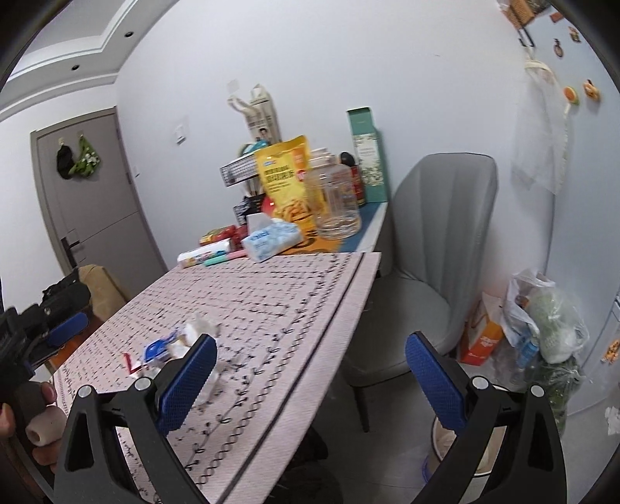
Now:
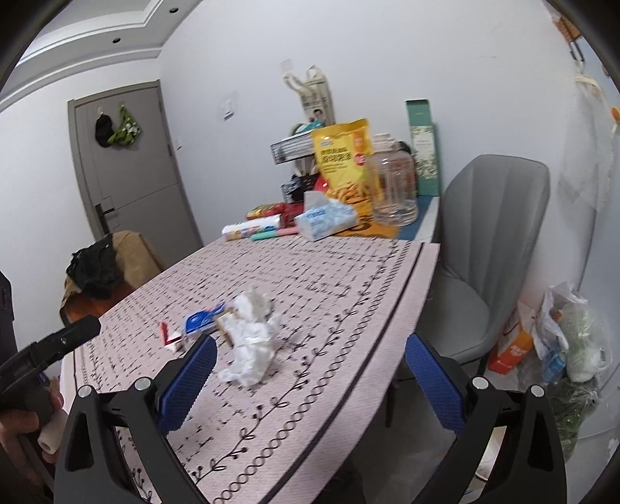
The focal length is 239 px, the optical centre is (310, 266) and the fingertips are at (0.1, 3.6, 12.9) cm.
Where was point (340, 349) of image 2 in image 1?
[275, 367]
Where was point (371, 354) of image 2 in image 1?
[304, 370]
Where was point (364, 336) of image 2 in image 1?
[299, 353]
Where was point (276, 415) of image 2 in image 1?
[221, 430]
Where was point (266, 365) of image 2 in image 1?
[212, 386]
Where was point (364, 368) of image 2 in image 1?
[297, 384]
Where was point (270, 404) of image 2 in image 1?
[216, 421]
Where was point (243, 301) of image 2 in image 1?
[190, 329]
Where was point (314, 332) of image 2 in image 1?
[254, 353]
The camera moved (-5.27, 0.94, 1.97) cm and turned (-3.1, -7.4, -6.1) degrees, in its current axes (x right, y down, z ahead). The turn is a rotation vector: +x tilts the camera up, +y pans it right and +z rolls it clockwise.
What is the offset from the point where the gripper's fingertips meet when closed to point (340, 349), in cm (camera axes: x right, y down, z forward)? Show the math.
Same point in image 1: (275, 367)
Lens distortion: too large to triangulate
Depth by eye ≈ 26.0 cm
Right of the camera ≈ 3.5 cm
Down from the camera ≈ 9.5 cm
Offset = (right, down, depth) - fingertips = (3.5, 9.5, 26.0) - (0.1, 3.6, 12.9) = (3.4, 5.9, 13.1) cm
Would the fingertips close on that exact spot? no
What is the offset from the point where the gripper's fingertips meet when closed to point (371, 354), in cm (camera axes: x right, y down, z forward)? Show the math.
Same point in image 1: (304, 370)
Lens distortion: too large to triangulate
Depth by eye ≈ 24.4 cm
Right of the camera ≈ 6.7 cm
Down from the camera ≈ 9.7 cm
Offset = (right, down, depth) - fingertips = (6.7, 9.7, 24.4) - (0.1, 3.6, 12.9) = (6.6, 6.1, 11.5) cm
Would the fingertips close on that exact spot? no
